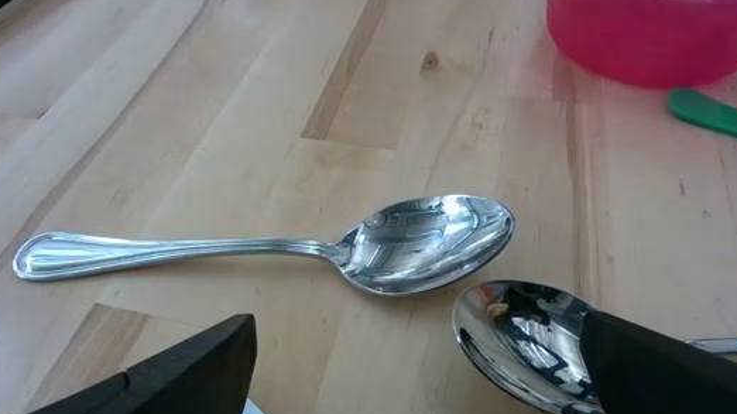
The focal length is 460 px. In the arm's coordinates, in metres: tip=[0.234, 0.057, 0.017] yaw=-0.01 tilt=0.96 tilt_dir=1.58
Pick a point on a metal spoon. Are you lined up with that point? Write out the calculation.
Metal spoon: pixel (432, 238)
Going straight down, the gripper lands at: (416, 386)
Gap right in the image ≈ 0.008 m
Gap up in the image ≈ 0.044 m
Image right, in the arm's axes = (cos(yaw), sin(yaw)) = (cos(-0.01), sin(-0.01)) = (1.000, -0.010)
Image up, in the arm's axes = (-sin(yaw), cos(yaw)) = (0.010, 1.000)
Move = gap right * image right + gap up * image up = 0.008 * (1.000, -0.010) + 0.044 * (0.010, 1.000) = (0.008, 0.044) m
Goal = tip + move = (0.234, 0.057) + (0.008, 0.044) = (0.242, 0.101) m
Length of the move = sqrt(0.008^2 + 0.044^2) = 0.045 m
Lined up (within 0.02 m)? 0.045 >= 0.02, so no
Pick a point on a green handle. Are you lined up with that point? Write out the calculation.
Green handle: pixel (695, 108)
Going straight down, the gripper lands at: (416, 386)
Gap right in the image ≈ 0.134 m
Gap up in the image ≈ 0.124 m
Image right, in the arm's axes = (cos(yaw), sin(yaw)) = (cos(-0.01), sin(-0.01)) = (1.000, -0.010)
Image up, in the arm's axes = (-sin(yaw), cos(yaw)) = (0.010, 1.000)
Move = gap right * image right + gap up * image up = 0.134 * (1.000, -0.010) + 0.124 * (0.010, 1.000) = (0.135, 0.123) m
Goal = tip + move = (0.234, 0.057) + (0.135, 0.123) = (0.369, 0.180) m
Length of the move = sqrt(0.135^2 + 0.123^2) = 0.183 m
Lined up (within 0.02 m)? 0.183 >= 0.02, so no
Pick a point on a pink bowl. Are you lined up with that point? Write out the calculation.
Pink bowl: pixel (654, 40)
Going straight down, the gripper lands at: (416, 386)
Gap right in the image ≈ 0.110 m
Gap up in the image ≈ 0.140 m
Image right, in the arm's axes = (cos(yaw), sin(yaw)) = (cos(-0.01), sin(-0.01)) = (1.000, -0.010)
Image up, in the arm's axes = (-sin(yaw), cos(yaw)) = (0.010, 1.000)
Move = gap right * image right + gap up * image up = 0.110 * (1.000, -0.010) + 0.140 * (0.010, 1.000) = (0.111, 0.139) m
Goal = tip + move = (0.234, 0.057) + (0.111, 0.139) = (0.345, 0.196) m
Length of the move = sqrt(0.111^2 + 0.139^2) = 0.178 m
Lined up (within 0.02 m)? 0.178 >= 0.02, so no
